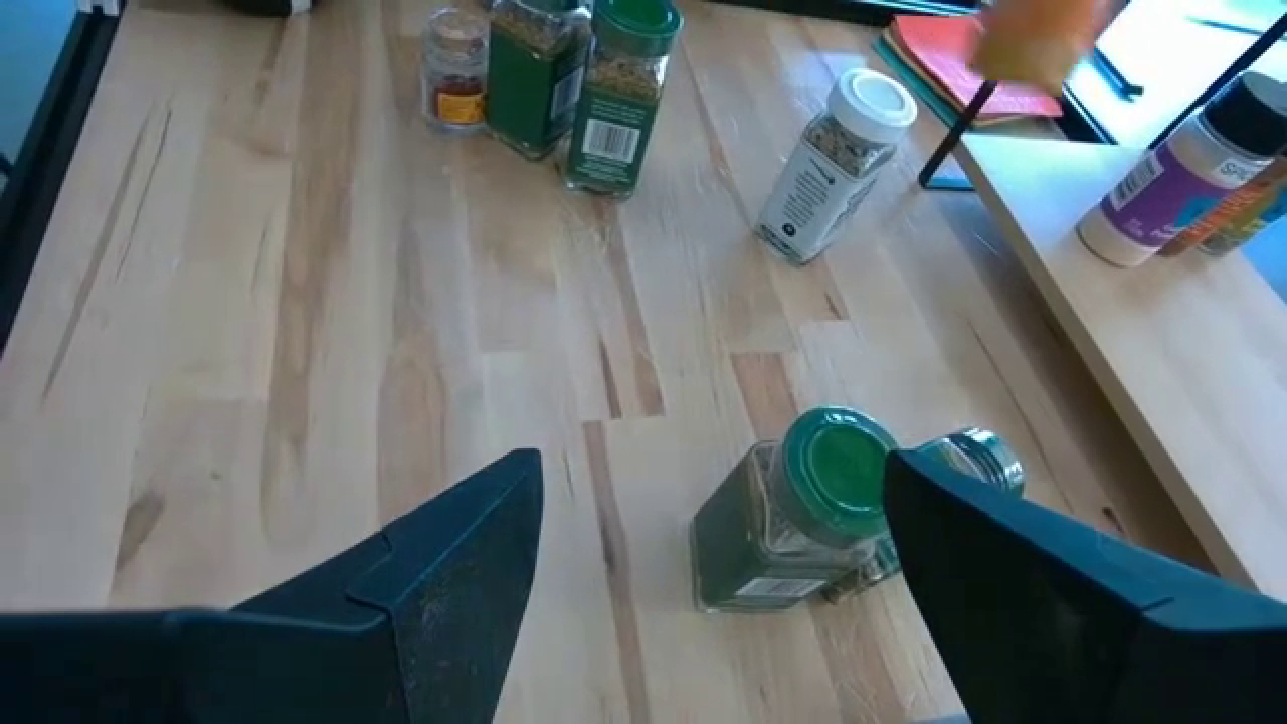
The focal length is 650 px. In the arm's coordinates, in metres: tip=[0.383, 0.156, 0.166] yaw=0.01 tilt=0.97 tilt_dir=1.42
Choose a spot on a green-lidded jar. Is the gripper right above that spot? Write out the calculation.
Green-lidded jar: pixel (789, 523)
Spot straight below the gripper: (579, 662)
Error right in the picture ≈ 0.052 m
Error up in the picture ≈ 0.027 m
Picture right, in the arm's axes = (cos(yaw), sin(yaw)) = (cos(0.01), sin(0.01)) = (1.000, 0.010)
Picture up, in the arm's axes = (-sin(yaw), cos(yaw)) = (-0.010, 1.000)
Move = error right × picture right + error up × picture up = 0.052 × (1.000, 0.010) + 0.027 × (-0.010, 1.000) = (0.052, 0.028) m
Target = tip + move = (0.383, 0.156) + (0.052, 0.028) = (0.435, 0.184) m
Distance to move = √(0.052² + 0.028²) = 0.059 m
Lined up (within 0.02 m)? 0.059 ≥ 0.02, so no
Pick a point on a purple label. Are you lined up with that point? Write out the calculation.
Purple label: pixel (1163, 198)
Spot straight below the gripper: (579, 662)
Error right in the picture ≈ 0.319 m
Error up in the picture ≈ 0.250 m
Picture right, in the arm's axes = (cos(yaw), sin(yaw)) = (cos(0.01), sin(0.01)) = (1.000, 0.010)
Picture up, in the arm's axes = (-sin(yaw), cos(yaw)) = (-0.010, 1.000)
Move = error right × picture right + error up × picture up = 0.319 × (1.000, 0.010) + 0.250 × (-0.010, 1.000) = (0.317, 0.253) m
Target = tip + move = (0.383, 0.156) + (0.317, 0.253) = (0.700, 0.409) m
Distance to move = √(0.317² + 0.253²) = 0.406 m
Lined up (within 0.02 m)? 0.406 ≥ 0.02, so no
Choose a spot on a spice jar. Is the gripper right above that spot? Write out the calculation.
Spice jar: pixel (851, 137)
Spot straight below the gripper: (579, 662)
Error right in the picture ≈ 0.114 m
Error up in the picture ≈ 0.242 m
Picture right, in the arm's axes = (cos(yaw), sin(yaw)) = (cos(0.01), sin(0.01)) = (1.000, 0.010)
Picture up, in the arm's axes = (-sin(yaw), cos(yaw)) = (-0.010, 1.000)
Move = error right × picture right + error up × picture up = 0.114 × (1.000, 0.010) + 0.242 × (-0.010, 1.000) = (0.112, 0.243) m
Target = tip + move = (0.383, 0.156) + (0.112, 0.243) = (0.495, 0.399) m
Distance to move = √(0.112² + 0.243²) = 0.268 m
Lined up (within 0.02 m)? 0.268 ≥ 0.02, so no
